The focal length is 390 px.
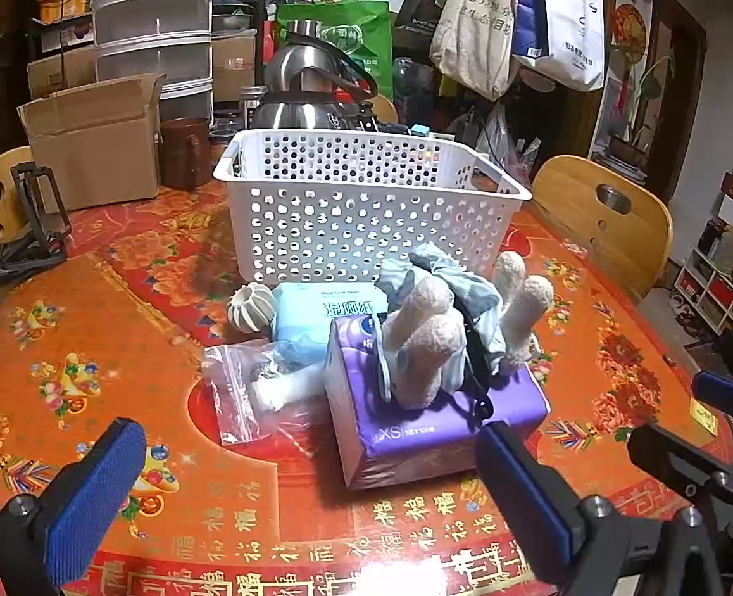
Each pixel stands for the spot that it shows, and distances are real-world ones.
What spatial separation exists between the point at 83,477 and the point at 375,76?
1.311m

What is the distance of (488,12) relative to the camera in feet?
2.514

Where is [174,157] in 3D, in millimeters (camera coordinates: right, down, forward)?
(-307, -235, 553)

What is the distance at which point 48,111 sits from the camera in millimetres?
380

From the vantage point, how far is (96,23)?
0.448m

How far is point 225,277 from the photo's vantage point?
40.0cm

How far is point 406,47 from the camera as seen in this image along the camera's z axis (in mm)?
1170

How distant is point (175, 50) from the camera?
534 millimetres

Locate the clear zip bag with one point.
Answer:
(244, 388)

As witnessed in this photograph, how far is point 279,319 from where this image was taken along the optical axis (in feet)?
1.024

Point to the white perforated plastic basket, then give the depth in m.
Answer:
[371, 218], 0.344 m

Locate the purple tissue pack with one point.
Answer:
(421,426)

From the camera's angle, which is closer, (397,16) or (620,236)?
(620,236)

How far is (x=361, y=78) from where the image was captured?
604mm

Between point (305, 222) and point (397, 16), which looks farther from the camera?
point (397, 16)

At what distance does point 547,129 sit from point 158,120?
105.8 cm

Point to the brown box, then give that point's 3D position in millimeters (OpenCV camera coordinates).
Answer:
(92, 141), at (-399, -242, 442)

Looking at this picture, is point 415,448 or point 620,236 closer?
point 415,448

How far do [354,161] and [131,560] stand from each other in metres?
0.504

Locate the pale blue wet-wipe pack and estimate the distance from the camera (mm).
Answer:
(313,313), 314 mm

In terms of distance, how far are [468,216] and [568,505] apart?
315 millimetres

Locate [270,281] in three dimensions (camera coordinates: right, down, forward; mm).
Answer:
(-94, -17, 375)
